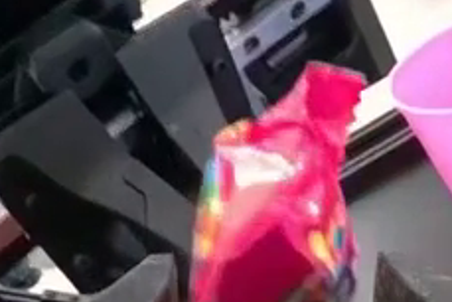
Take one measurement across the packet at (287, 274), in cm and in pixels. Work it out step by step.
Physical size ~ 2.7 cm
Edge pixels: (193, 261), (353, 284)
Size in the image = sqrt((353 - 193)**2 + (284 - 261)**2) = 162 px
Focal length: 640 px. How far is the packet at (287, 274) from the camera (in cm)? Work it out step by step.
Distance from the camera = focal length * physical size / size in the image = 640 * 2.7 / 162 = 10.7 cm
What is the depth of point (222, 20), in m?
0.192
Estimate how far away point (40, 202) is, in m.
0.159
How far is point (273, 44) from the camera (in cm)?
20.1
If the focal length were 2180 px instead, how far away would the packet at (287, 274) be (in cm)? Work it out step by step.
Distance from the camera = focal length * physical size / size in the image = 2180 * 2.7 / 162 = 36.3 cm
